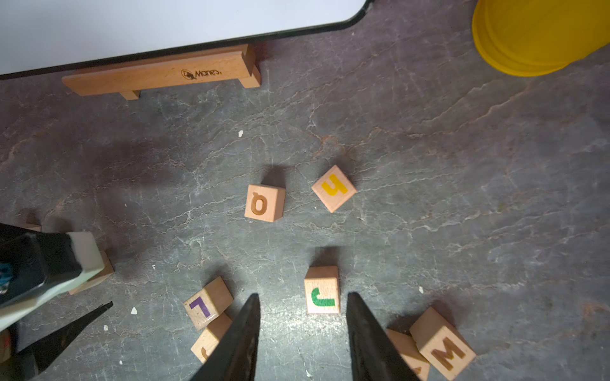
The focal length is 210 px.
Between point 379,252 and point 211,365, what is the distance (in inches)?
7.11

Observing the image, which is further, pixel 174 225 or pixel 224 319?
pixel 174 225

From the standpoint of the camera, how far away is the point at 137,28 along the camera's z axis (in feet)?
0.588

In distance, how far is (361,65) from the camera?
0.213 metres

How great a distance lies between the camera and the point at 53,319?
28.5cm

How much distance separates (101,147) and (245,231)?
21.8cm

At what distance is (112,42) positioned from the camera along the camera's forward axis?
0.192 metres

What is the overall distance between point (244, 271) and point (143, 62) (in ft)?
0.703

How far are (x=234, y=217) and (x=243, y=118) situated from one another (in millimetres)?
104

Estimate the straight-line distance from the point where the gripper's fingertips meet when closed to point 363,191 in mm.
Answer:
140

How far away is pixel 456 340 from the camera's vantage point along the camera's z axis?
17.0 centimetres

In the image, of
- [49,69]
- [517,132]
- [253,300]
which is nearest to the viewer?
[253,300]

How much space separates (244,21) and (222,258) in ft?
0.704

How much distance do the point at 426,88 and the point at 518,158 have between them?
98 millimetres

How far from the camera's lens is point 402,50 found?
20.6cm

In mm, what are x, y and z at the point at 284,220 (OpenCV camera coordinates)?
(-18, 34, 227)

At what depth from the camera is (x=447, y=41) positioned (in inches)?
7.82

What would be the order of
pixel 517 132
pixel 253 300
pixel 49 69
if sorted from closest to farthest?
pixel 253 300 → pixel 517 132 → pixel 49 69

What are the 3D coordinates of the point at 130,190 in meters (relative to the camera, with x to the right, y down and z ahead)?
(-0.211, 0.005, 0.264)

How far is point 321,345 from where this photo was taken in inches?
8.61

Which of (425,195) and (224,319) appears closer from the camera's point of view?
(425,195)

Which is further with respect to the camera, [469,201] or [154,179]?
[154,179]

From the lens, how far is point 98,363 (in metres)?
0.271

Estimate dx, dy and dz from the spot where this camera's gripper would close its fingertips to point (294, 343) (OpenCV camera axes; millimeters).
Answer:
(-8, 103, 129)

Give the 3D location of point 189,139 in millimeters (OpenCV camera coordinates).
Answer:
(-130, -51, 250)

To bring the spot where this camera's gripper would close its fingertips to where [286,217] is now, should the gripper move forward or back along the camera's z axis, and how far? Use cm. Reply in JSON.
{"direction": "forward", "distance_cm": 13.2}

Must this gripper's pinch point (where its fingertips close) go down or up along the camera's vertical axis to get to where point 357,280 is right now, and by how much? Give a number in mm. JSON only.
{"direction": "down", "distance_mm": 36}
